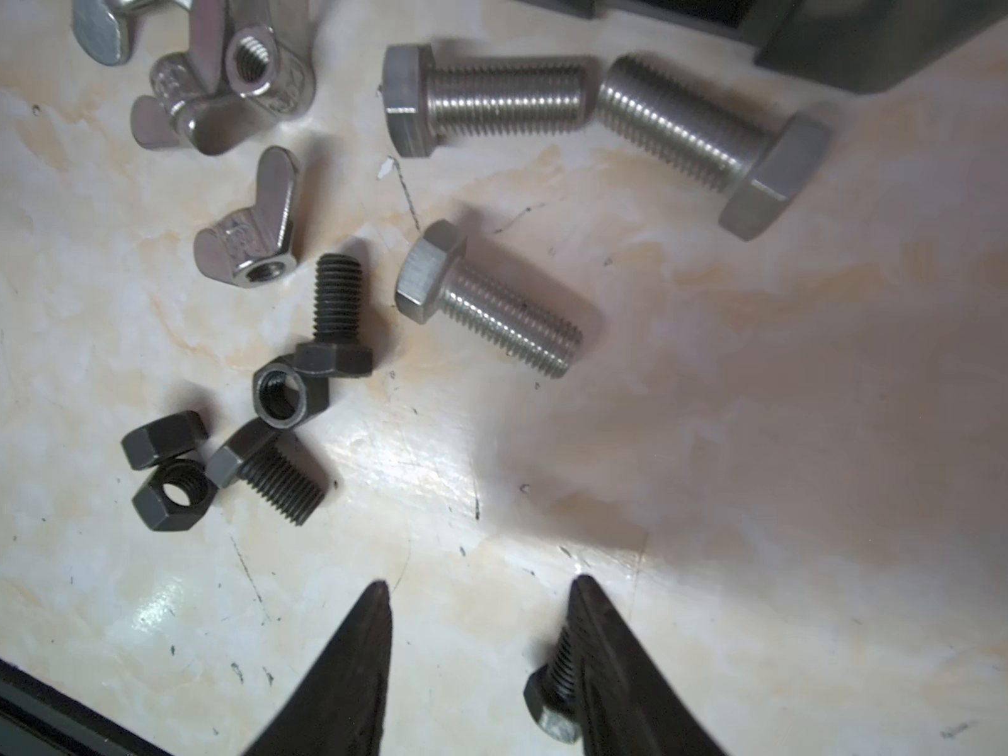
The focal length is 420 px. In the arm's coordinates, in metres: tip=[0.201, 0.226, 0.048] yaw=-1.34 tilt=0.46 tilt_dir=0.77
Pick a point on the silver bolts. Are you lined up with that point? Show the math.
Silver bolts: at (507, 97)
Where the gripper would land: (517, 529)
Offset right in the picture ≈ -0.001 m
Offset up in the picture ≈ 0.113 m
Picture right, in the arm's axes = (cos(yaw), sin(yaw)) = (cos(-1.34), sin(-1.34)) = (0.229, -0.973)
Picture up, in the arm's axes = (-sin(yaw), cos(yaw)) = (0.973, 0.229)
Move = offset right * picture right + offset up * picture up = -0.001 * (0.229, -0.973) + 0.113 * (0.973, 0.229) = (0.110, 0.027) m
Goal = tip + move = (0.201, 0.226) + (0.110, 0.027) = (0.311, 0.253) m
Distance to move = sqrt(0.110^2 + 0.027^2) = 0.113 m
Lined up (within 0.02 m)? 0.113 >= 0.02, so no
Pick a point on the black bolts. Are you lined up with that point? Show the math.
Black bolts: at (339, 309)
Where the gripper would land: (517, 529)
Offset right in the picture ≈ -0.051 m
Offset up in the picture ≈ 0.064 m
Picture right, in the arm's axes = (cos(yaw), sin(yaw)) = (cos(-1.34), sin(-1.34)) = (0.229, -0.973)
Picture up, in the arm's axes = (-sin(yaw), cos(yaw)) = (0.973, 0.229)
Move = offset right * picture right + offset up * picture up = -0.051 * (0.229, -0.973) + 0.064 * (0.973, 0.229) = (0.051, 0.064) m
Goal = tip + move = (0.201, 0.226) + (0.051, 0.064) = (0.252, 0.290) m
Distance to move = sqrt(0.051^2 + 0.064^2) = 0.082 m
Lined up (within 0.02 m)? 0.082 >= 0.02, so no
